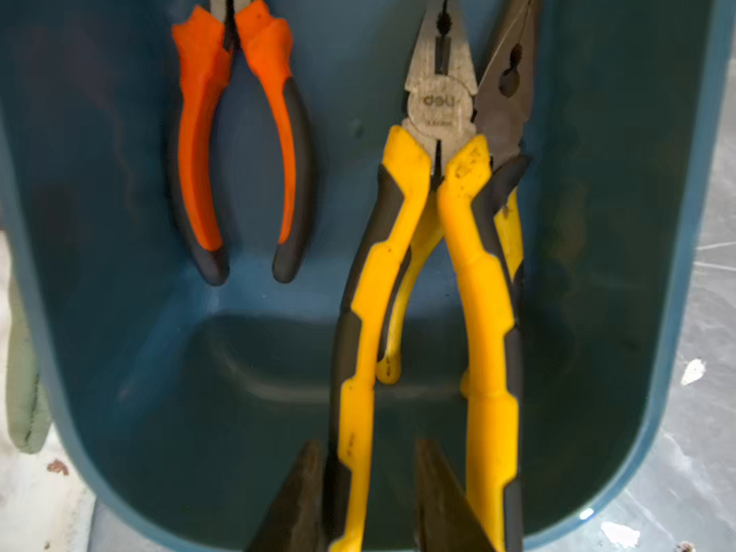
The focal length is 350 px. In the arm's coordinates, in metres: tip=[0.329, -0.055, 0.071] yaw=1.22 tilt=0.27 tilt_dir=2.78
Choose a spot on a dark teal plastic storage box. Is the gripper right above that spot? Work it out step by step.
Dark teal plastic storage box: at (183, 370)
Where the gripper would land: (364, 455)
Gap right in the picture ≈ -0.072 m
Gap up in the picture ≈ 0.001 m
Picture right, in the arm's axes = (cos(yaw), sin(yaw)) = (cos(1.22), sin(1.22)) = (0.344, 0.939)
Picture up, in the arm's axes = (-sin(yaw), cos(yaw)) = (-0.939, 0.344)
Move = gap right × picture right + gap up × picture up = -0.072 × (0.344, 0.939) + 0.001 × (-0.939, 0.344) = (-0.026, -0.067) m
Goal = tip + move = (0.329, -0.055) + (-0.026, -0.067) = (0.303, -0.122) m
Distance to move = √((-0.026)² + (-0.067)²) = 0.072 m
Lined up (within 0.02 m)? 0.072 ≥ 0.02, so no
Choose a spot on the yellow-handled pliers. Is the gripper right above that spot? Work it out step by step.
Yellow-handled pliers: at (435, 172)
Where the gripper would land: (364, 455)
Gap right in the picture ≈ 0.018 m
Gap up in the picture ≈ 0.072 m
Picture right, in the arm's axes = (cos(yaw), sin(yaw)) = (cos(1.22), sin(1.22)) = (0.344, 0.939)
Picture up, in the arm's axes = (-sin(yaw), cos(yaw)) = (-0.939, 0.344)
Move = gap right × picture right + gap up × picture up = 0.018 × (0.344, 0.939) + 0.072 × (-0.939, 0.344) = (-0.061, 0.042) m
Goal = tip + move = (0.329, -0.055) + (-0.061, 0.042) = (0.268, -0.013) m
Distance to move = √((-0.061)² + 0.042²) = 0.074 m
Lined up (within 0.02 m)? 0.074 ≥ 0.02, so no
